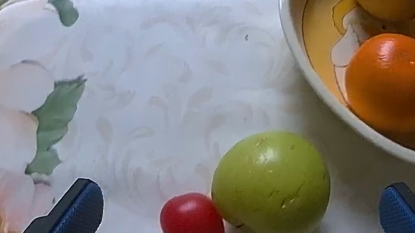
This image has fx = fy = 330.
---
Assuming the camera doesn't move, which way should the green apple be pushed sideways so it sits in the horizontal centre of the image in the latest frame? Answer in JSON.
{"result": "left"}
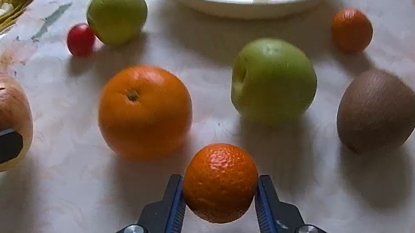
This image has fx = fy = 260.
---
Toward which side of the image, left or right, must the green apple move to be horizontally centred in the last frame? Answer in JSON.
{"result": "left"}
